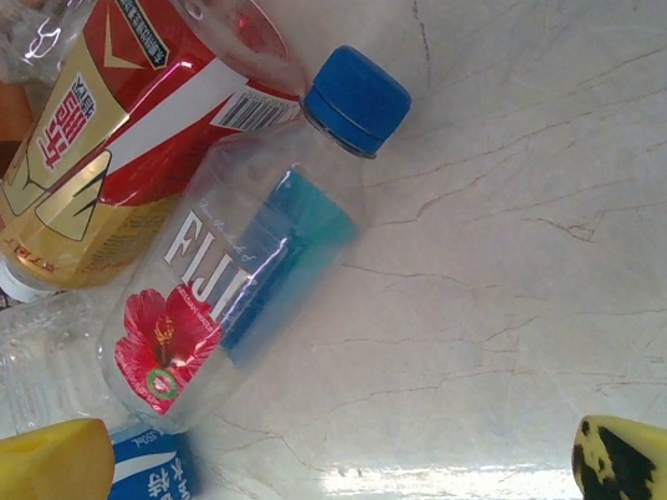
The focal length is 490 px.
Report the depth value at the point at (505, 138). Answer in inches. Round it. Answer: About 6 inches from the camera.
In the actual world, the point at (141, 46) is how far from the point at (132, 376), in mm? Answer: Looks like 117 millimeters.
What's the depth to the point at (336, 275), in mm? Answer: Close to 201 millimeters.
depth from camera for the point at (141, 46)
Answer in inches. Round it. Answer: 6 inches, roughly.
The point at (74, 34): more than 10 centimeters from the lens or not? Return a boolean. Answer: true
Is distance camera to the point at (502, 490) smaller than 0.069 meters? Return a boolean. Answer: false
